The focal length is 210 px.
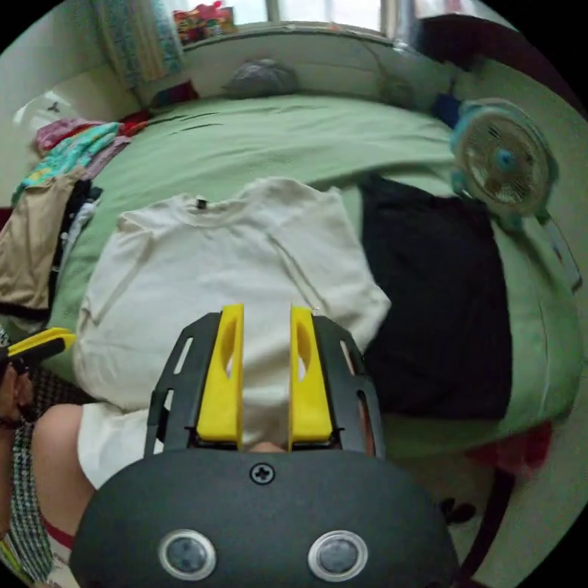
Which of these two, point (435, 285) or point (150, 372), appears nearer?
point (150, 372)

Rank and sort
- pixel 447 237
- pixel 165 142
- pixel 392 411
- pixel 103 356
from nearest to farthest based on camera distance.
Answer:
pixel 392 411 < pixel 103 356 < pixel 447 237 < pixel 165 142

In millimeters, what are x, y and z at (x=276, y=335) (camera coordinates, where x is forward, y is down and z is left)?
(255, 51, 21)

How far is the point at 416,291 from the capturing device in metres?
0.282

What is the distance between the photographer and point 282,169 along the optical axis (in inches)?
17.74

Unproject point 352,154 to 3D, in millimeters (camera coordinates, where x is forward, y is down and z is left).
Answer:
(486, -368, -163)

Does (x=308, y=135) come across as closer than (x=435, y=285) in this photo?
No

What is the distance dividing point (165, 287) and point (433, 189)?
0.622m

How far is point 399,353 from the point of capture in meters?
0.238

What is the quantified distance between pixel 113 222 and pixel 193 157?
0.986 feet

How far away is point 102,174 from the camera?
581 mm

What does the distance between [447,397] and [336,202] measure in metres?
0.334

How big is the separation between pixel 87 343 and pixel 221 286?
0.941 feet

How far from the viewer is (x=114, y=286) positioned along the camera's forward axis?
293 mm

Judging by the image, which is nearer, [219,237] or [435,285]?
[435,285]

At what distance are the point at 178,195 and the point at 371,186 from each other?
41.5 centimetres

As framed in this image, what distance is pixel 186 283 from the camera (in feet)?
0.968

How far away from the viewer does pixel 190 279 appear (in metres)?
0.300

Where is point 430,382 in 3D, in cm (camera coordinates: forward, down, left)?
(22.2, 10.5, -17.6)

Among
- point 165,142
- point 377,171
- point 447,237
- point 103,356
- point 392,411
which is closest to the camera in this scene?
point 392,411

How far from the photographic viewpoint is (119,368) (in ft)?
0.776

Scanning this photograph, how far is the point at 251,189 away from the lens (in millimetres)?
363

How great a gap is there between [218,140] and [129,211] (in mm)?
395
